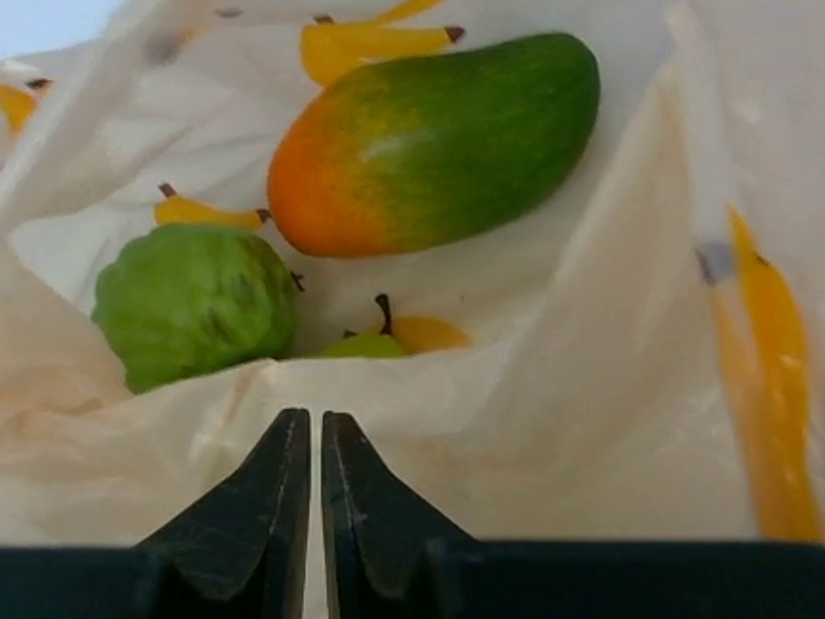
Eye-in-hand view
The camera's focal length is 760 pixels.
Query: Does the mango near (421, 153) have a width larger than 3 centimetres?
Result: Yes
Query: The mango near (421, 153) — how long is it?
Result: 10.9 centimetres
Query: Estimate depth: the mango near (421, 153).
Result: 23.3 centimetres
